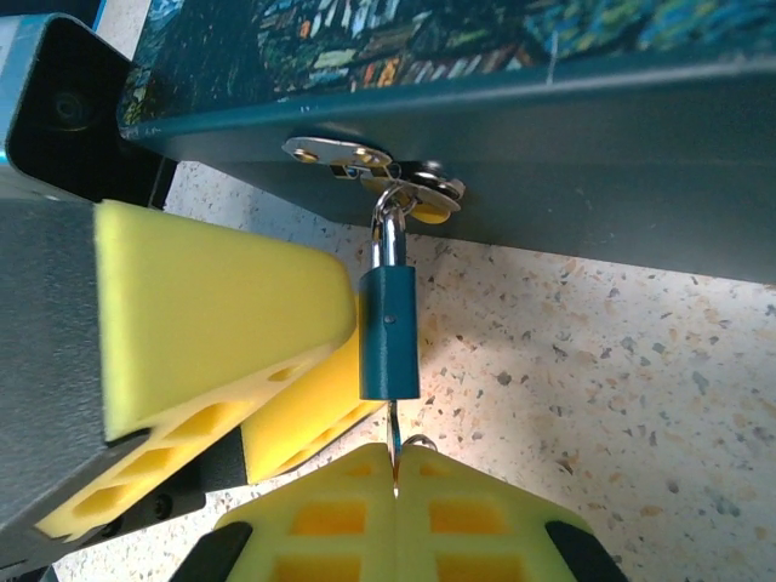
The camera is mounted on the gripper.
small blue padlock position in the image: x=389, y=334
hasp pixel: x=374, y=164
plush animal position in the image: not in the image
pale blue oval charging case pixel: not in this picture
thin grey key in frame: true
